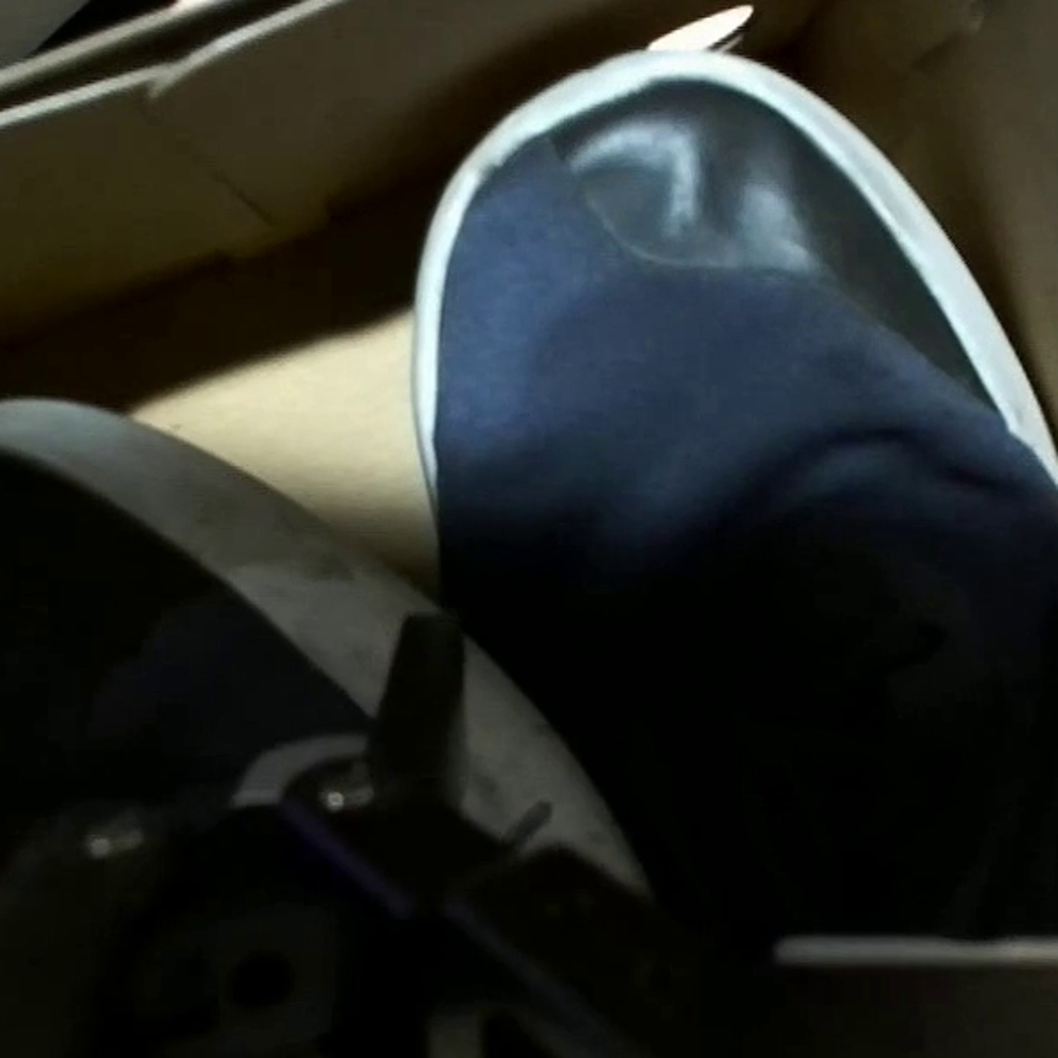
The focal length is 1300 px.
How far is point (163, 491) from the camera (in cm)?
20.4
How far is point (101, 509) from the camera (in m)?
0.203
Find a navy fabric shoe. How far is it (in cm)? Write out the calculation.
Position in the image: (759, 520)
Opposite edges: (441, 563), (1057, 460)
Apparent size = sqrt((1057 - 441)^2 + (563 - 460)^2) = 625 px
Actual size: about 10.2 cm
Depth = focal length * actual size / apparent size = 1300 * 10.2 / 625 = 21.2 cm
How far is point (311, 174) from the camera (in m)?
0.219
